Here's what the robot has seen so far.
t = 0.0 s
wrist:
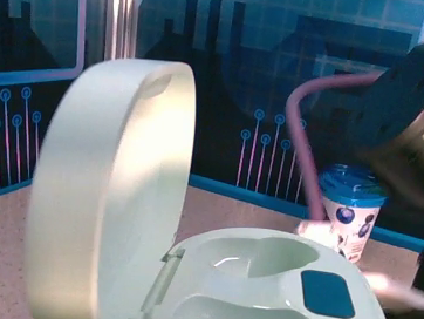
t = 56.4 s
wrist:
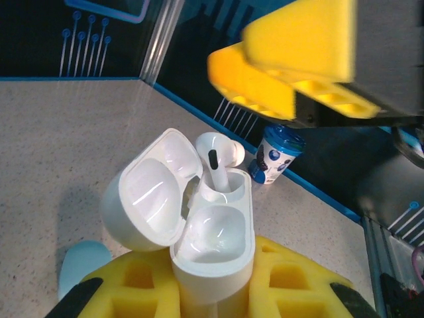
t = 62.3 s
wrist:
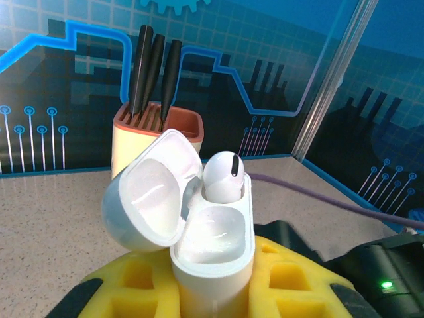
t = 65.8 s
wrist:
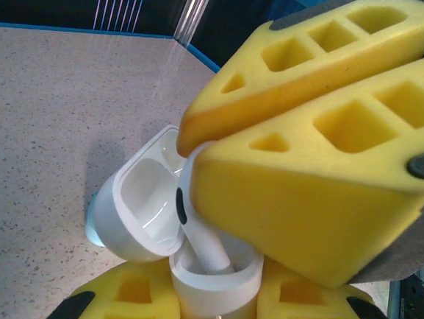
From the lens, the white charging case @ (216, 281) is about six centimetres away.
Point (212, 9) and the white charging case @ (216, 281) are eighty-three centimetres apart.
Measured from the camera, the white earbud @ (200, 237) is six centimetres away.
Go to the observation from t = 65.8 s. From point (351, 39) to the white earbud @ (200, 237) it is six centimetres.
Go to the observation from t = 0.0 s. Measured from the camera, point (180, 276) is seven centimetres away.
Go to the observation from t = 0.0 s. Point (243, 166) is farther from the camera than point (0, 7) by seventeen centimetres.
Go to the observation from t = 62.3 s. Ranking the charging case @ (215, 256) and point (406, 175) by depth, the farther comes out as point (406, 175).
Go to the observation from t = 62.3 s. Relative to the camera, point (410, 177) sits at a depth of seventy centimetres.
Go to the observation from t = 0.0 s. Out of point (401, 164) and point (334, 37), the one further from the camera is point (334, 37).
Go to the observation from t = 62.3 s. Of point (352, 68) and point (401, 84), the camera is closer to point (401, 84).
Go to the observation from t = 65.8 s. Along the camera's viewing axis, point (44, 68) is forty-three centimetres out.
